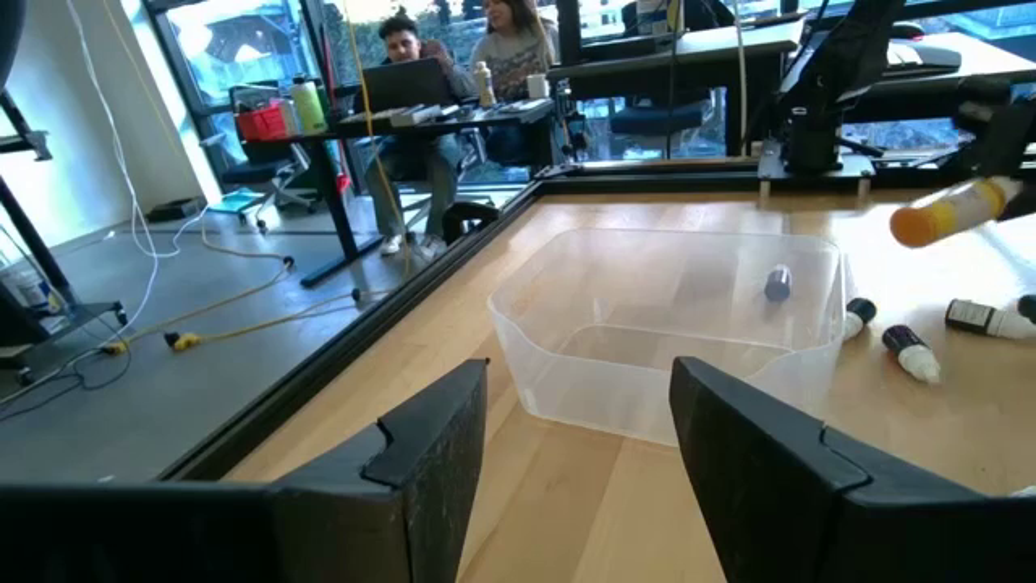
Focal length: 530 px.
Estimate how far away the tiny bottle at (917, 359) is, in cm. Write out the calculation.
True size ≈ 4.5 cm
Endpoints: (887, 329), (939, 381)
Apparent size = √((939 − 887)² + (381 − 329)²) = 74 px
Distance = focal length × true size / apparent size = 530 × 4.5 / 74 = 32.2 cm
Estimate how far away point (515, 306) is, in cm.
37.1
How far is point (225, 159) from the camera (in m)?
4.153
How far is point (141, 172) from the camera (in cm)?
399.1
